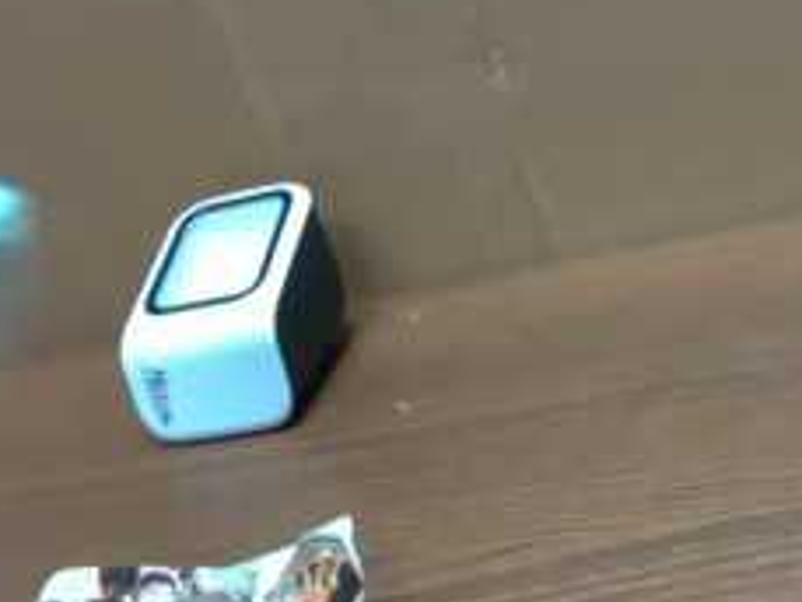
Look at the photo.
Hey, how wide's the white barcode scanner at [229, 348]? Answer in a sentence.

For the white barcode scanner at [229, 348], the width is 11.5 centimeters.

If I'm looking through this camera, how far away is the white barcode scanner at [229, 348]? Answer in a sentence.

Relative to the camera, the white barcode scanner at [229, 348] sits at a depth of 55.5 centimeters.

